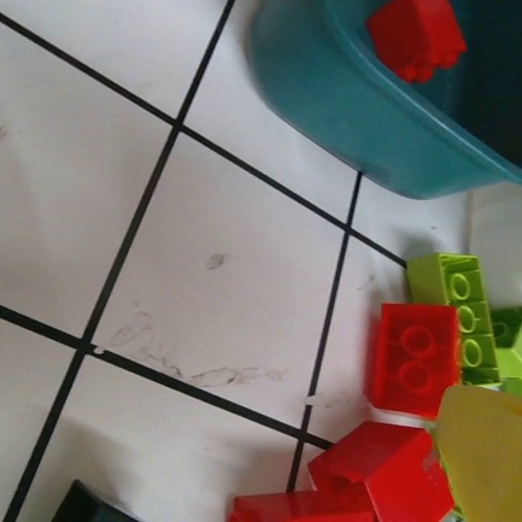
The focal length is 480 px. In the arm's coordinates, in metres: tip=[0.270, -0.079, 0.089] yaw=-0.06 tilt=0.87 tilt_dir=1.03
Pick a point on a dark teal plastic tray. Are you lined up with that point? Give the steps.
Dark teal plastic tray: pixel (491, 121)
Spot straight below the gripper: (89, 395)
Offset right in the picture ≈ 0.209 m
Offset up in the picture ≈ 0.144 m
Picture right, in the arm's axes = (cos(yaw), sin(yaw)) = (cos(-0.06), sin(-0.06)) = (0.998, -0.060)
Picture up, in the arm's axes = (-sin(yaw), cos(yaw)) = (0.060, 0.998)
Move = offset right * picture right + offset up * picture up = 0.209 * (0.998, -0.060) + 0.144 * (0.060, 0.998) = (0.217, 0.131) m
Goal = tip + move = (0.270, -0.079) + (0.217, 0.131) = (0.487, 0.052) m
Distance to move = sqrt(0.217^2 + 0.131^2) = 0.253 m
Lined up (within 0.02 m)? 0.253 >= 0.02, so no
